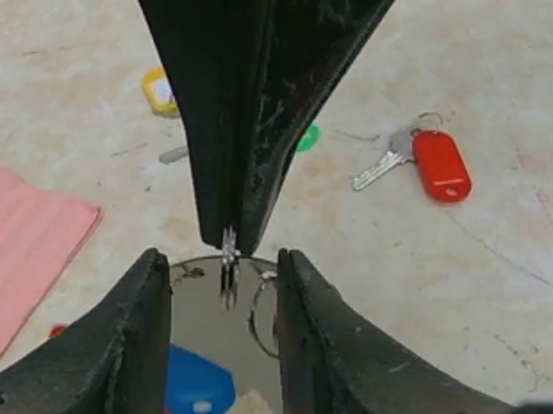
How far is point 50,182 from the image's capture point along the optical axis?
1.409 ft

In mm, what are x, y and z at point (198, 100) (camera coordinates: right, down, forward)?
(-14, -19, 123)

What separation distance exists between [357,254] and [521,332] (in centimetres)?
8.2

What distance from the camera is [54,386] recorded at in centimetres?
7.9

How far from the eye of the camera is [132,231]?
38.9cm

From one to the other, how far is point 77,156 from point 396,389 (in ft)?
1.271

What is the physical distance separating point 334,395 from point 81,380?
30 mm

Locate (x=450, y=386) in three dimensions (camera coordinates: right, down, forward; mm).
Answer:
(21, 22, 87)

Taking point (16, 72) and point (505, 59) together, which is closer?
point (505, 59)

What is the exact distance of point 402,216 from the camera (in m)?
0.355

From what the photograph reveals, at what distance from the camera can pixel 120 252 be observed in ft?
1.252

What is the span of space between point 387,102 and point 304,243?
10.5 centimetres

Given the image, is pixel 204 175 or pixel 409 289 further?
pixel 409 289

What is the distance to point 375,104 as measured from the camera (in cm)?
40.7

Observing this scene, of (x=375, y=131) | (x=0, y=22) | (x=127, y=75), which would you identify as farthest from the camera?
(x=0, y=22)

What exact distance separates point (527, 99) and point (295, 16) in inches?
12.34

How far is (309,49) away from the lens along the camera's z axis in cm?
10.7

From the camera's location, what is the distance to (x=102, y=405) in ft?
0.246

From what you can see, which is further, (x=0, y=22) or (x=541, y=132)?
(x=0, y=22)

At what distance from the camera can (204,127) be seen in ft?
0.420

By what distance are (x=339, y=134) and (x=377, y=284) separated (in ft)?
0.334

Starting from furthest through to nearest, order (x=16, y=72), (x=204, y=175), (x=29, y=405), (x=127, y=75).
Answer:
(x=16, y=72) > (x=127, y=75) > (x=204, y=175) > (x=29, y=405)

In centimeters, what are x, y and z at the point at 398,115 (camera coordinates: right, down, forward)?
(6.8, -5.2, 39.8)
